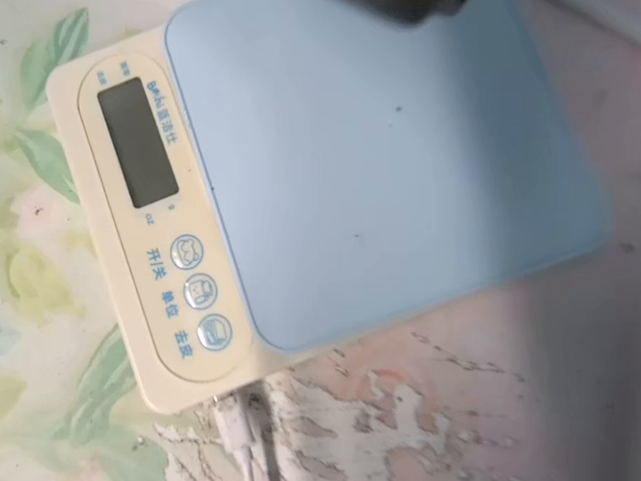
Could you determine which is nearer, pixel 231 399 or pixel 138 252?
pixel 138 252

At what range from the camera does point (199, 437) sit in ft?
0.601

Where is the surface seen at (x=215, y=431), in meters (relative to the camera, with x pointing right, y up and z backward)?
(-0.041, -0.070, -0.185)

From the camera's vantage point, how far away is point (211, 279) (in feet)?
0.527

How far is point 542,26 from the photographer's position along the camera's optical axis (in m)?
0.239

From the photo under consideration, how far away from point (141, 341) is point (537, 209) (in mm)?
140

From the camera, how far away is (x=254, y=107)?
170 millimetres

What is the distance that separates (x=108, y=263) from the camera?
154 mm

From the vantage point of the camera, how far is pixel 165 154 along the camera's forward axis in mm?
161

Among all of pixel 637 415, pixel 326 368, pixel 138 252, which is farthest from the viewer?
pixel 637 415

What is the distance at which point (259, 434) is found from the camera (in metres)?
0.189

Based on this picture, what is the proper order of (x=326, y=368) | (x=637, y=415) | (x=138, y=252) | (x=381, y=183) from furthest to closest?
(x=637, y=415), (x=326, y=368), (x=381, y=183), (x=138, y=252)

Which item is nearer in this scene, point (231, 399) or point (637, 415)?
point (231, 399)

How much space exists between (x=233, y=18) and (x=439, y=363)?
14.5cm

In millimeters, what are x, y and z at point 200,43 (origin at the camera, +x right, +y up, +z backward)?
(-43, 66, -168)

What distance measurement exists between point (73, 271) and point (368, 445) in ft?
0.436

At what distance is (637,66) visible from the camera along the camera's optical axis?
0.802 feet

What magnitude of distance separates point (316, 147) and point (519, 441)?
13.0 centimetres

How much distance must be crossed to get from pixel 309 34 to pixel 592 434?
0.574 feet

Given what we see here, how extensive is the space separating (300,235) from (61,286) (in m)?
0.100

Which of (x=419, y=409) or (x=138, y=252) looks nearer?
(x=138, y=252)

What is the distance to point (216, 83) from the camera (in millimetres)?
168

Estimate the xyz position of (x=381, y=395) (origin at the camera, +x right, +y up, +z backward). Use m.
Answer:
(0.021, -0.056, -0.201)
